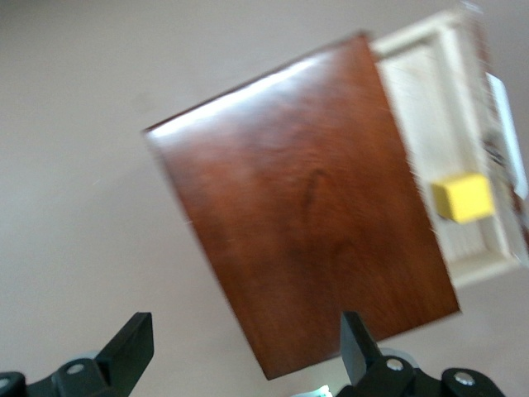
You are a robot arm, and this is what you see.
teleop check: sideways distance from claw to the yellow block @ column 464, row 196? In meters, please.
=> Right 0.256m
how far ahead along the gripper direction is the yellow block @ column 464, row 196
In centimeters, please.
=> Around 23.8cm
